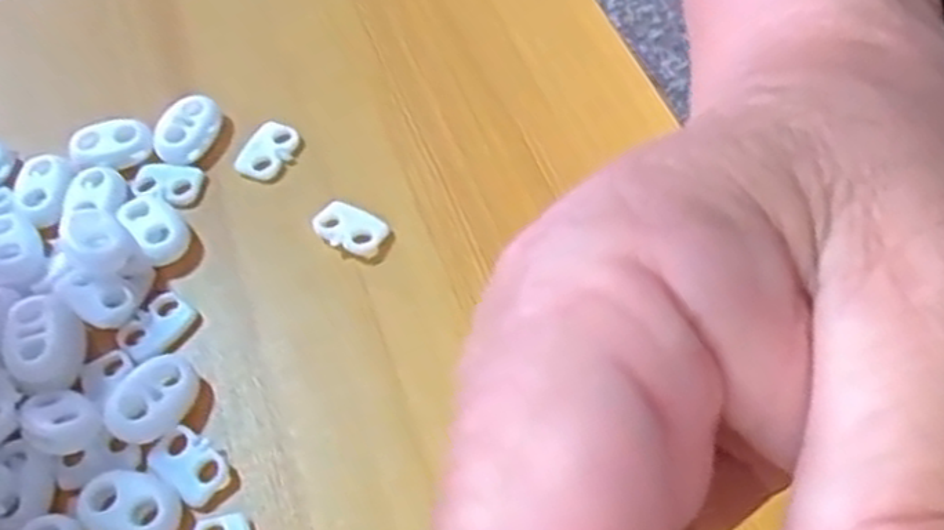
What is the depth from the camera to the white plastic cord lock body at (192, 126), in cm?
26.2
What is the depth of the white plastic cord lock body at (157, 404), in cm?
21.5
